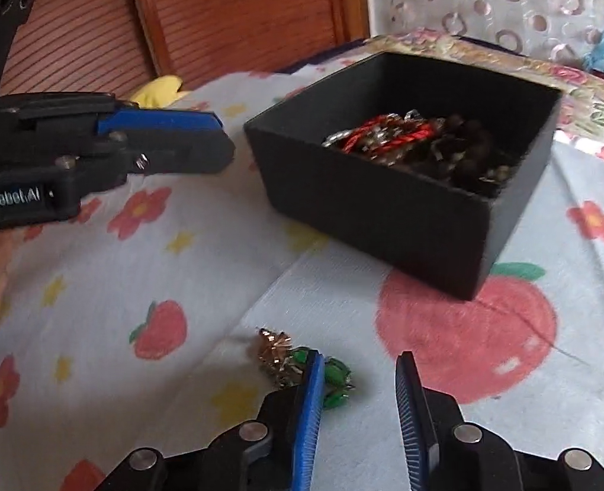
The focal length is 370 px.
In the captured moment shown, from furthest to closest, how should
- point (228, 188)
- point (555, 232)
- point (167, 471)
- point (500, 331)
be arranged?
point (228, 188) > point (555, 232) > point (500, 331) > point (167, 471)

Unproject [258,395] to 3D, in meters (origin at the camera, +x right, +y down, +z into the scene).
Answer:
(-0.019, 0.059, 0.137)

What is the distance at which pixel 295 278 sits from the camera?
0.175 meters

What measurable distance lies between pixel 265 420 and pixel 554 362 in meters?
0.113

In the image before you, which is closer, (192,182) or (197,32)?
(192,182)

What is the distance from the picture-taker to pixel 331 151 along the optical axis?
14.1 cm

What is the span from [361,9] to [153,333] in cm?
231.5

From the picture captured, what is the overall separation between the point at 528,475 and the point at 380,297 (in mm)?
104

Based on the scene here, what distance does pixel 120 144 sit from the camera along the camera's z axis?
11.3cm

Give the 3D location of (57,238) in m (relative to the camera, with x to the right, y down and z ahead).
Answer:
(-0.215, -0.010, 0.267)

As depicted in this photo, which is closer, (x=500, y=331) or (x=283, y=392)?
(x=283, y=392)

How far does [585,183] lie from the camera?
0.176 metres

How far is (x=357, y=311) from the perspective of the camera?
0.154 meters

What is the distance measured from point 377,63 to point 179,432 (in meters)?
0.243

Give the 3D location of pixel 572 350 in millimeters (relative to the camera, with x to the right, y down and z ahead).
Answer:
(109, 42, 113)

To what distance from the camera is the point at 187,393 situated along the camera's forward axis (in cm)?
14.4

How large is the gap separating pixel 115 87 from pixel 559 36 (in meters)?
1.929

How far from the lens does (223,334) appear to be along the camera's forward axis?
0.161 m

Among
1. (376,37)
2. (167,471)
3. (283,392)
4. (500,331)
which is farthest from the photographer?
(376,37)

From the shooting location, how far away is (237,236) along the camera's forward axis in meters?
0.206

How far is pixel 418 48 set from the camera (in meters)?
1.094

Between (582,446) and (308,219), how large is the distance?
0.544ft

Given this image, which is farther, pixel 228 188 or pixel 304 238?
pixel 228 188
